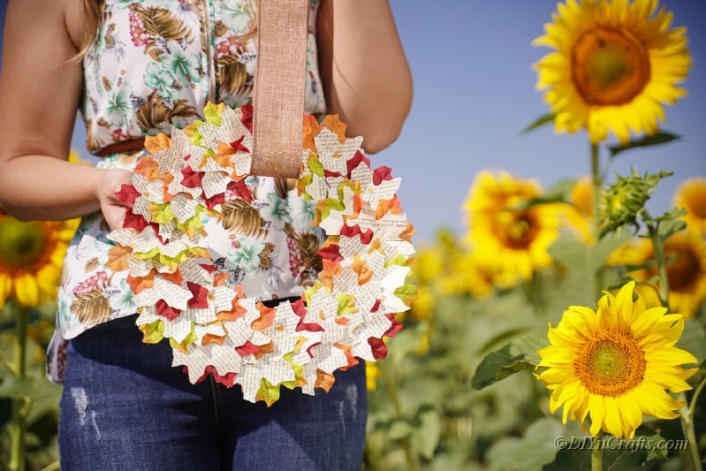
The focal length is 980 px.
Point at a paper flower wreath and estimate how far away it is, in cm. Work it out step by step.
Position in the image: (222, 307)
Opposite edges: (118, 196), (402, 310)
Size in pixels = √((402 - 118)² + (310 - 196)²) = 306 px
Physical size ≈ 33.9 cm
Depth = focal length × physical size / size in pixels = 980 × 33.9 / 306 = 108.6 cm
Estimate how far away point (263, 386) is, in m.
1.068
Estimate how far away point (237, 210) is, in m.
1.120
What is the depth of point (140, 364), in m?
1.100
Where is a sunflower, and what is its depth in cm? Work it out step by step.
Position in the image: (616, 363)
Opposite edges: (540, 379), (688, 353)
Size in pixels = √((688 - 540)² + (379 - 353)²) = 150 px
Physical size ≈ 17.3 cm
Depth = focal length × physical size / size in pixels = 980 × 17.3 / 150 = 113.0 cm
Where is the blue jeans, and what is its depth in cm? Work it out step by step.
Position in the image: (194, 416)
Opposite edges: (62, 398), (364, 437)
Size in pixels = √((364 - 62)² + (437 - 398)²) = 305 px
Physical size ≈ 34.5 cm
Depth = focal length × physical size / size in pixels = 980 × 34.5 / 305 = 110.9 cm
